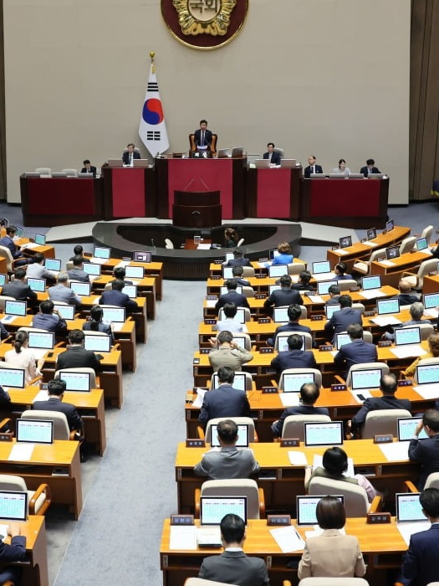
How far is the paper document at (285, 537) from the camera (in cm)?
532.4
